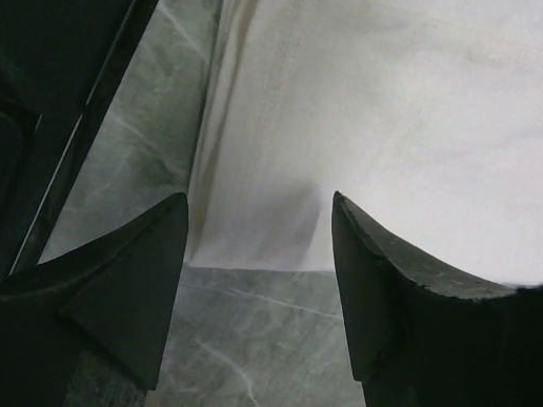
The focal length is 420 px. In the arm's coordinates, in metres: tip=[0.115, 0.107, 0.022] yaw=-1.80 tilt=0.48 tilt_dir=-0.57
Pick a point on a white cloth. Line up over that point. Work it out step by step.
White cloth: pixel (407, 64)
Where the gripper would land: (252, 182)
Error right in the picture ≈ 0.059 m
Error up in the picture ≈ 0.045 m
Picture right, in the arm's axes = (cos(yaw), sin(yaw)) = (cos(-1.80), sin(-1.80)) = (-0.227, -0.974)
Picture up, in the arm's axes = (-sin(yaw), cos(yaw)) = (0.974, -0.227)
Move = error right · picture right + error up · picture up = 0.059 · (-0.227, -0.974) + 0.045 · (0.974, -0.227) = (0.030, -0.068) m
Goal = tip + move = (0.115, 0.107) + (0.030, -0.068) = (0.145, 0.039) m
Distance to move = √(0.030² + (-0.068)²) = 0.074 m
Lined up already (within 0.02 m)? 0.074 ≥ 0.02, so no
